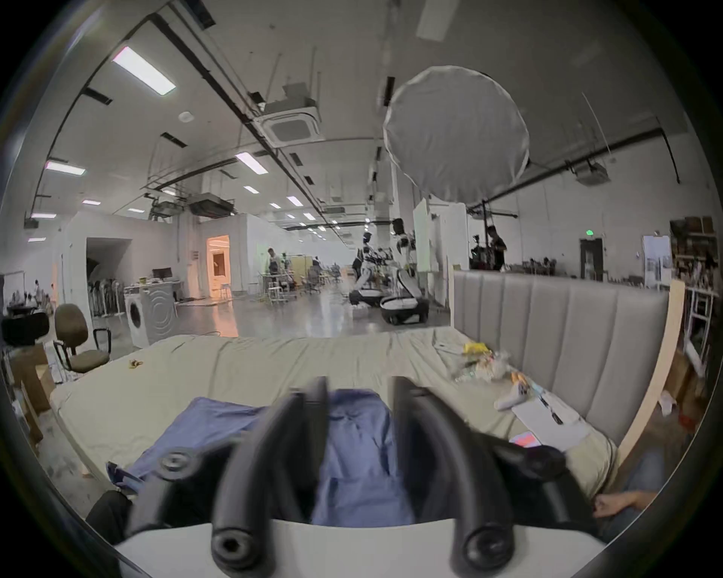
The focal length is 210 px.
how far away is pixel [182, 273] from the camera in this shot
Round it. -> Approx. 588 centimeters.
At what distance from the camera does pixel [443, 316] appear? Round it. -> Approx. 328 centimeters.
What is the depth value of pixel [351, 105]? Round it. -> Approx. 431 centimeters.
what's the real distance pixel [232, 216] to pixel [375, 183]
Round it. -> Approx. 554 centimeters.
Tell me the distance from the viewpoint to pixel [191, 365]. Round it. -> Approx. 75 centimeters.
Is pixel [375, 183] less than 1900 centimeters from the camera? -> Yes.
